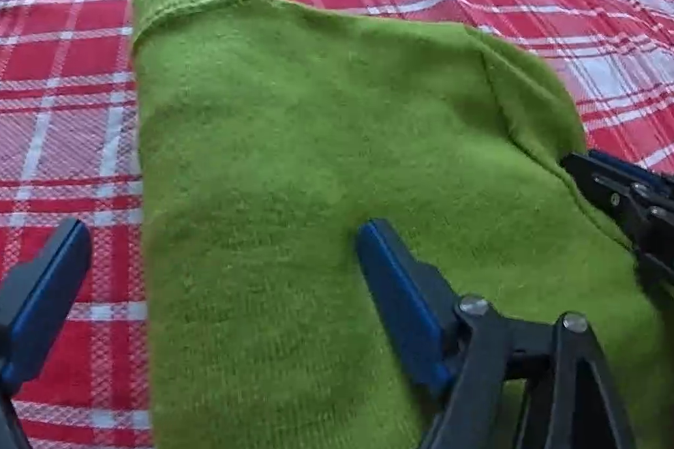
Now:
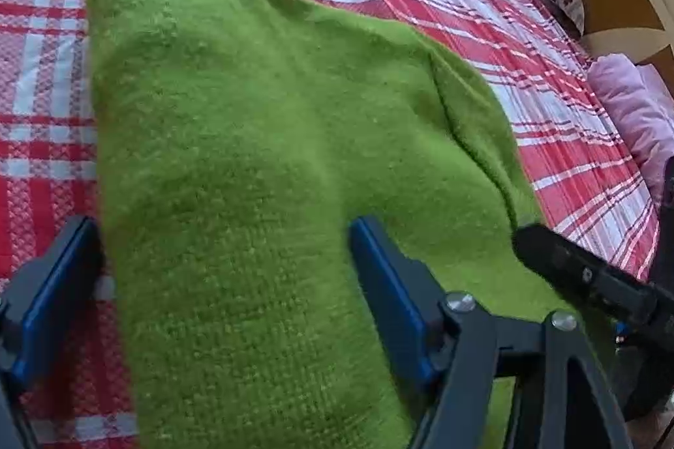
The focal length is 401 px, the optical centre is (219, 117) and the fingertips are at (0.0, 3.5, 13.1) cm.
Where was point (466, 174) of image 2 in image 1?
[517, 173]
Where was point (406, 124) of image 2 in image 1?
[450, 129]
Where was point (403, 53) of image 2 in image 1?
[452, 55]
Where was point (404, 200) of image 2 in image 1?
[442, 204]
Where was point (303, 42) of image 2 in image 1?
[347, 63]
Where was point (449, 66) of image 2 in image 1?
[507, 60]
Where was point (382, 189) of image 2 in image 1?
[418, 194]
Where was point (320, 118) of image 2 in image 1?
[353, 134]
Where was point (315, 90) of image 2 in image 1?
[351, 107]
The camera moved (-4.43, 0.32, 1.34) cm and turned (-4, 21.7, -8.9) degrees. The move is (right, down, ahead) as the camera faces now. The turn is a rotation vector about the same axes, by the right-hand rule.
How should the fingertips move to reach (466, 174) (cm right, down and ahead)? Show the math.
Same point in image 1: (517, 173)
Lens distortion: too large to triangulate
Depth by eye ≈ 14.8 cm
Right of the camera ≈ 10.7 cm
Down from the camera ≈ 2.5 cm
Offset = (right, down, depth) - fingertips = (10.7, 2.5, 14.8) - (0.0, 3.5, 13.1) = (10.7, -1.0, 1.7) cm
Would the fingertips close on that exact spot? no
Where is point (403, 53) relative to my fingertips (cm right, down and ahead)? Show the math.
Same point in image 1: (452, 55)
Lens distortion: too large to triangulate
Depth by eye ≈ 18.7 cm
Right of the camera ≈ 9.4 cm
Down from the camera ≈ -3.3 cm
Offset = (right, down, depth) - fingertips = (9.4, -3.3, 18.7) - (0.0, 3.5, 13.1) = (9.4, -6.8, 5.6) cm
Would the fingertips close on that exact spot? no
